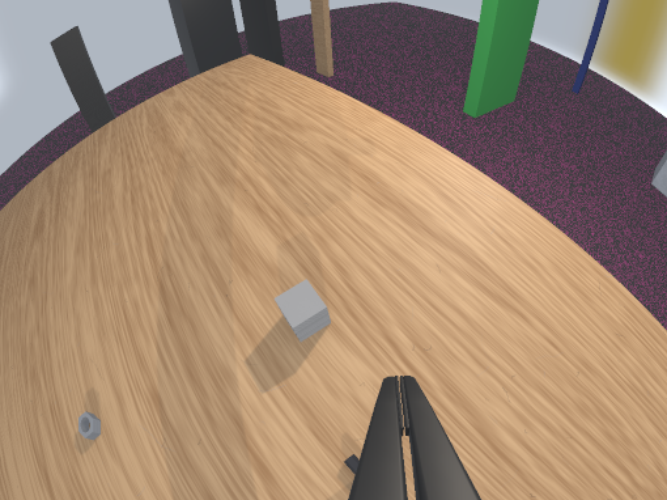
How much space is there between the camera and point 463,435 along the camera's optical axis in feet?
0.520

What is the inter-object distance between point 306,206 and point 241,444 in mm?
205

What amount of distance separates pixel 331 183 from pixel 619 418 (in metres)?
0.329

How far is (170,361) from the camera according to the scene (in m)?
0.207

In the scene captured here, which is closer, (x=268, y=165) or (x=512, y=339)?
(x=512, y=339)

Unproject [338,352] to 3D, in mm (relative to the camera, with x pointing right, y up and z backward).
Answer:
(2, -69, -202)

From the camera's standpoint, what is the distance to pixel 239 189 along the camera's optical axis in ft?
1.024

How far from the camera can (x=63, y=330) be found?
229mm

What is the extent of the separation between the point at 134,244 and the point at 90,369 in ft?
0.442

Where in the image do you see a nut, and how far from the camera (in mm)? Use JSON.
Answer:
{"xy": [85, 424], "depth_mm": 171}

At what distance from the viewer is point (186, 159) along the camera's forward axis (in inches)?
14.29

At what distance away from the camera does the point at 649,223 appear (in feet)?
3.396

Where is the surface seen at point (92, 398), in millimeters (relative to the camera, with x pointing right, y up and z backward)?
(-207, -120, -188)

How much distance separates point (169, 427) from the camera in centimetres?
17.6

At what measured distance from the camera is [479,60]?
4.372 ft

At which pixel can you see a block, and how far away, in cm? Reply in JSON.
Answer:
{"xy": [304, 310], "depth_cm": 19.5}

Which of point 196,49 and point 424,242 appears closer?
point 424,242

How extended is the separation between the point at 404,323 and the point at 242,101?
41.9 cm

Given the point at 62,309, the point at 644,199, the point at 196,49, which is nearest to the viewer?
the point at 62,309
